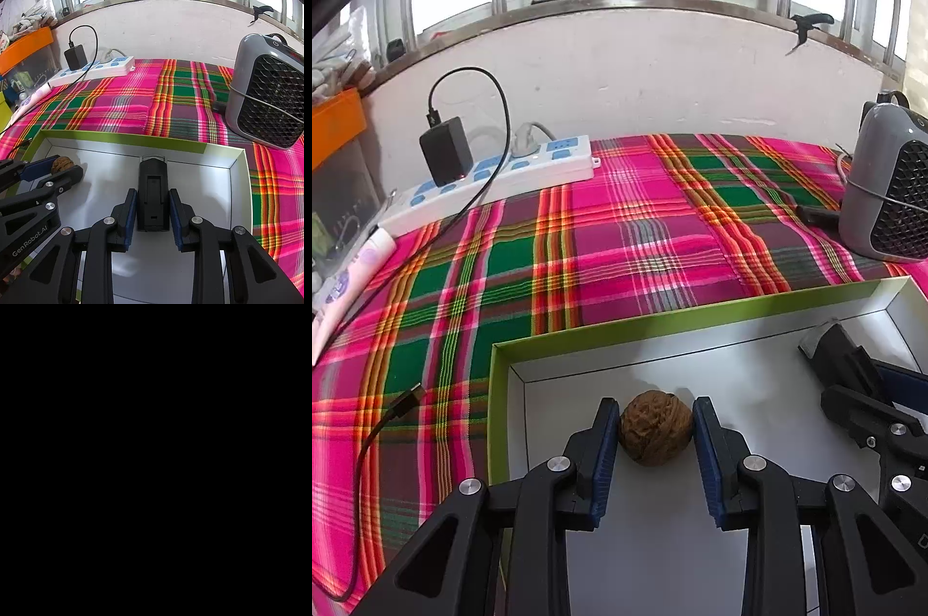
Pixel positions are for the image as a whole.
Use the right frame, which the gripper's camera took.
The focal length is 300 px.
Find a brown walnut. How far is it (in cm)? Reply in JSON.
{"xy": [655, 433], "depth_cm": 10.1}
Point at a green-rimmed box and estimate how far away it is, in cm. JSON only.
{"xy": [680, 316], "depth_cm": 12.1}
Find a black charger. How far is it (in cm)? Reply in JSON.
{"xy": [445, 151], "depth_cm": 19.6}
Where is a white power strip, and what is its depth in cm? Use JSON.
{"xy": [499, 179], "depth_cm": 22.7}
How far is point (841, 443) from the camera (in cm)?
11.7
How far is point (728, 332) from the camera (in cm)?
13.7
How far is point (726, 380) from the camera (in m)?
0.137
